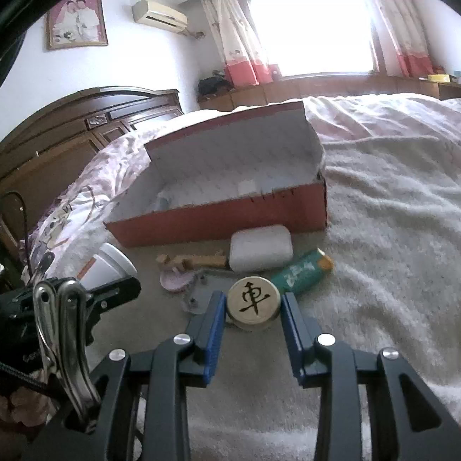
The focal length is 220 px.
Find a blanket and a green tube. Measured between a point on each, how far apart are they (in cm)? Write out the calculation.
Blanket: at (402, 248), depth ≈ 15.7 cm
Green tube: at (301, 275), depth ≈ 16.1 cm
Gap in the image plane ≈ 9.7 cm
Depth gap = 16.1 - 15.7 = 0.4 cm
Straight-line distance = sqrt(gap in the image plane^2 + depth gap^2) = sqrt(9.7^2 + 0.4^2) = 9.7 cm
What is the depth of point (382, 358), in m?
0.061
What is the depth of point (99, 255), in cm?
14.3
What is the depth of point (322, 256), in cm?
16.9
